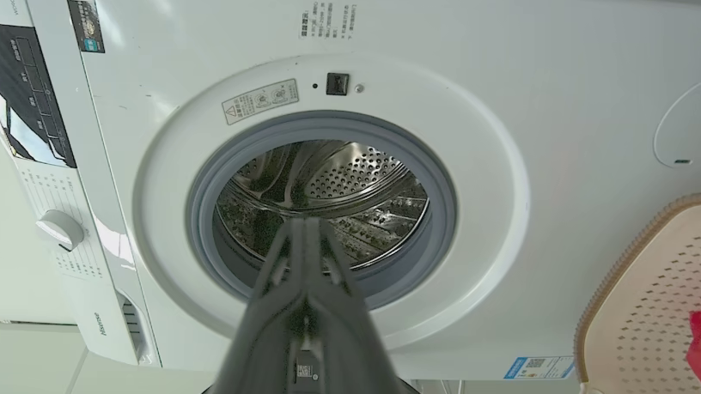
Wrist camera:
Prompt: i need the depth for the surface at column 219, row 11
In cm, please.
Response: 36.0 centimeters

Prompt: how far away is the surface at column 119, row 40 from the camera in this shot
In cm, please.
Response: 36.6 centimeters

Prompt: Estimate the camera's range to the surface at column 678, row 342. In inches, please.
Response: 22.2 inches

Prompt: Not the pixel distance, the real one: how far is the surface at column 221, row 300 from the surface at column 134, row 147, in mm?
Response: 276 millimeters

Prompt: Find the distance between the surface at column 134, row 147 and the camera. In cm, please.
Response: 42.9 centimeters

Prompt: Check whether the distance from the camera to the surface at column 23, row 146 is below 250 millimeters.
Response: nope

